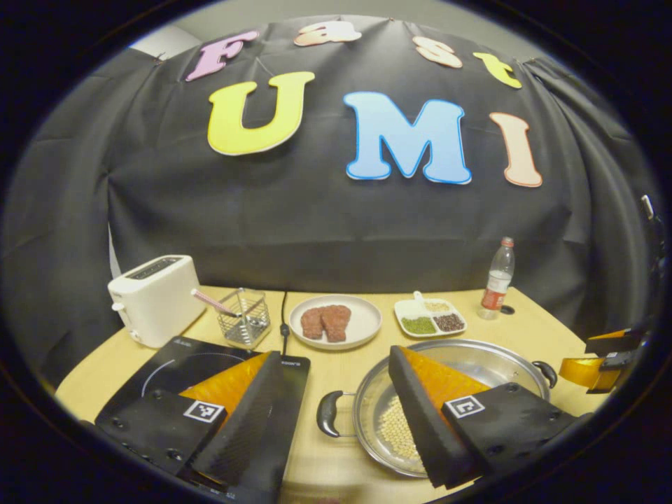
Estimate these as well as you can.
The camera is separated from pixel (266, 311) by 45.8 centimetres.
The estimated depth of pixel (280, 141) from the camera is 53.7 centimetres.
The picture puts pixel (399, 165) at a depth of 55.4 centimetres.
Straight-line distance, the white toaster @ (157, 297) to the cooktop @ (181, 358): 16.0 centimetres.
